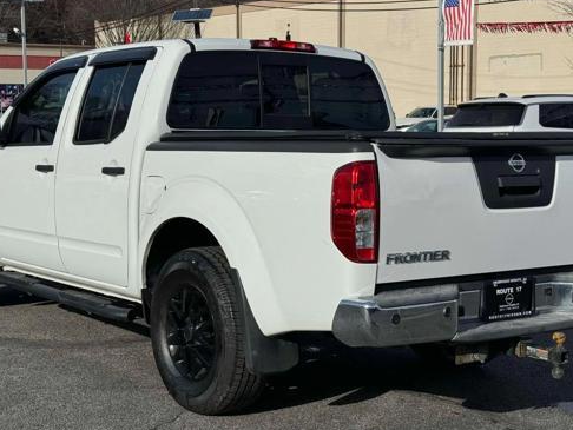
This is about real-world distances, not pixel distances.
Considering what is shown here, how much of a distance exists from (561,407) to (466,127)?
9.32 m

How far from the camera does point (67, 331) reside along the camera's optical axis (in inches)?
267

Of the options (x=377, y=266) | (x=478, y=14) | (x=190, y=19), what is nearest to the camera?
(x=377, y=266)

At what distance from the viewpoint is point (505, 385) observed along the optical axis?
5642 millimetres

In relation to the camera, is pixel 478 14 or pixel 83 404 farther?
pixel 478 14

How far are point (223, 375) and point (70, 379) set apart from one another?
1.35 meters

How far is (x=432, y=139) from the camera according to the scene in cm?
416

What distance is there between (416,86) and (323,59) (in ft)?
120

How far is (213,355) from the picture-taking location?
189 inches

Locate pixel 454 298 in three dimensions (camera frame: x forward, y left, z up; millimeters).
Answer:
(4233, -785, -391)

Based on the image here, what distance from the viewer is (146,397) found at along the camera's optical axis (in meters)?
5.25

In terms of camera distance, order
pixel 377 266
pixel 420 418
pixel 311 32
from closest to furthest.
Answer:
pixel 377 266 < pixel 420 418 < pixel 311 32

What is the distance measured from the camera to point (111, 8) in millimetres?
55689

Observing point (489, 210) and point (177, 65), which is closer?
point (489, 210)

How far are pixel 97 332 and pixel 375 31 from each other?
1514 inches

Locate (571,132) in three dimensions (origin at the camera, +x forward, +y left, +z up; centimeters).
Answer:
(491, -154, 45)

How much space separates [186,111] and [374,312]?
6.77ft

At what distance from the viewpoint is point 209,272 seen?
4697 millimetres

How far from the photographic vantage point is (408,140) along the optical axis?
161 inches

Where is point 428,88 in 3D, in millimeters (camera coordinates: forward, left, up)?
(41314, -6476, 5751)

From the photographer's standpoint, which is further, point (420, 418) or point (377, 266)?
point (420, 418)

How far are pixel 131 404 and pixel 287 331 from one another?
4.14ft

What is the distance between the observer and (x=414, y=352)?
6.34m
